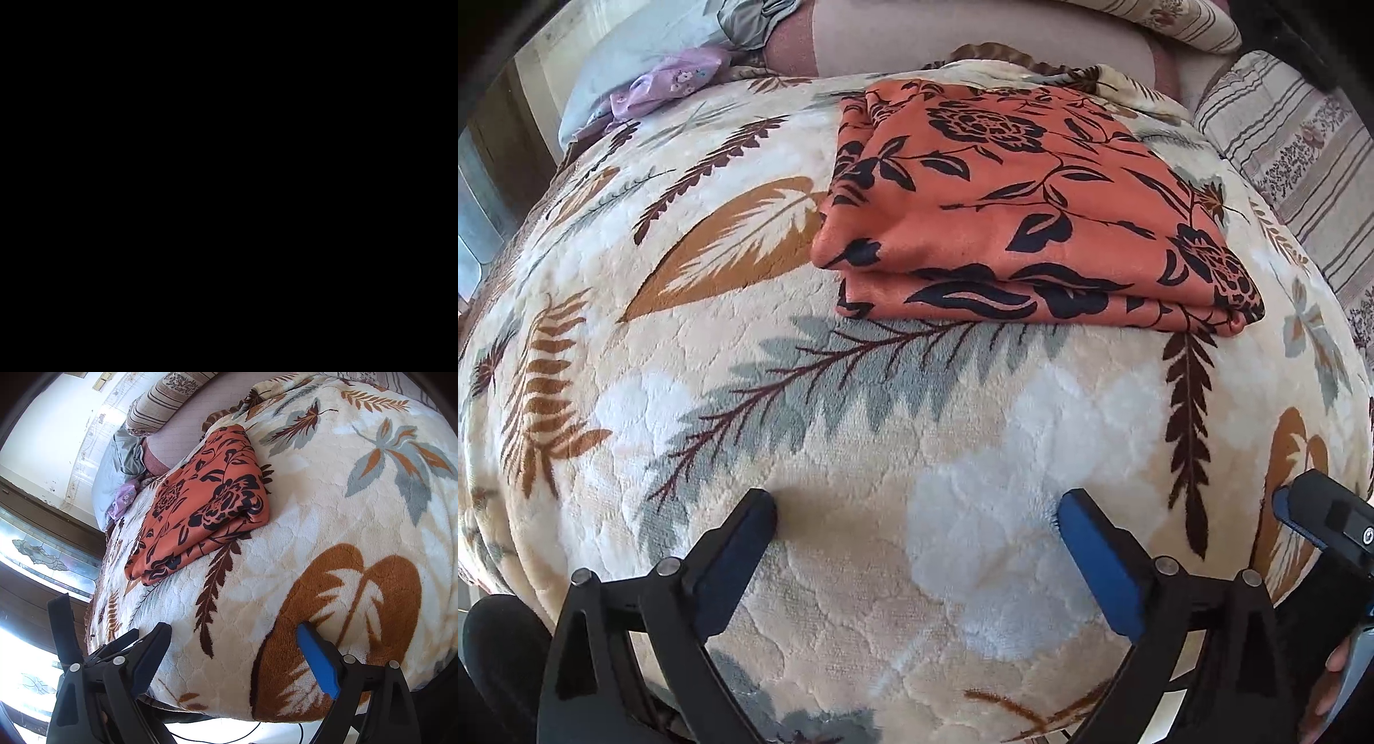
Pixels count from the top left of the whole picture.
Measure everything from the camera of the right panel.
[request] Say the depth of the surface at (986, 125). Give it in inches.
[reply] About 6.6 inches from the camera.
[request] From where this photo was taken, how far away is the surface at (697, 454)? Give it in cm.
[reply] About 11.7 centimetres.
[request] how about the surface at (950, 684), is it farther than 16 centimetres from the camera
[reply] no
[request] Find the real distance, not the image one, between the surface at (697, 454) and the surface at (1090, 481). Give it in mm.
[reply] I'd say 149 millimetres.
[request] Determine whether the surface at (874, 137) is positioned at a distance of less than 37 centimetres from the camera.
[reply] yes
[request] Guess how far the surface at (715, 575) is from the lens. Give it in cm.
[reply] Somewhere near 6.9 centimetres.
